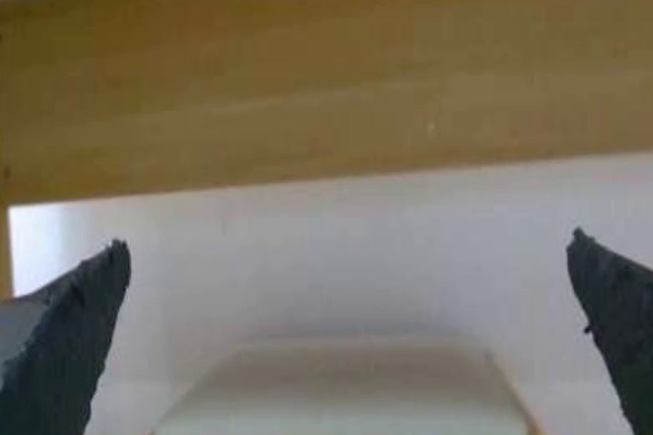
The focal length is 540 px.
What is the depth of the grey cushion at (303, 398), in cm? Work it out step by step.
True span ~ 30.9 cm
Opposite edges: (181, 399), (514, 397)
Span in the image = sqrt((514 - 181)**2 + (399 - 397)**2) = 333 px
Distance from the camera = focal length * true span / span in the image = 540 * 30.9 / 333 = 50.1 cm
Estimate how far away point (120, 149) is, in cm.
67.2
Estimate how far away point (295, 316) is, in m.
0.738
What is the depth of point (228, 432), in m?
0.477
